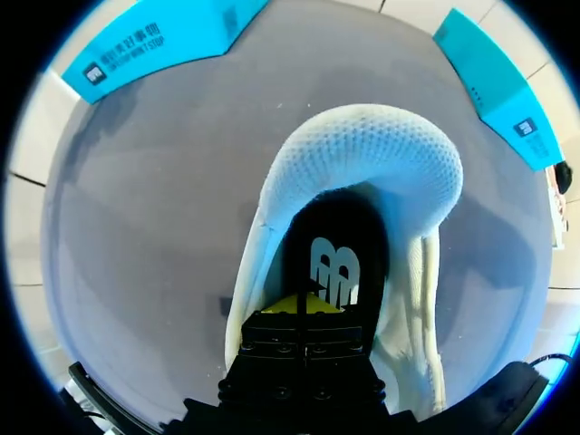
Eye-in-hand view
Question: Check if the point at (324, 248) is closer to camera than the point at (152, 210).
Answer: Yep

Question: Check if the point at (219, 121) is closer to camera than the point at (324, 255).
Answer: Nope

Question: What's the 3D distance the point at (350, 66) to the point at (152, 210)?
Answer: About 263 mm

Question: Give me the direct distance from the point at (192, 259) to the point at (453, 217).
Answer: About 251 mm

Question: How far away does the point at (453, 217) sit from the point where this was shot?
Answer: About 154 mm

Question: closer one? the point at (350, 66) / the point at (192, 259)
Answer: The point at (192, 259)

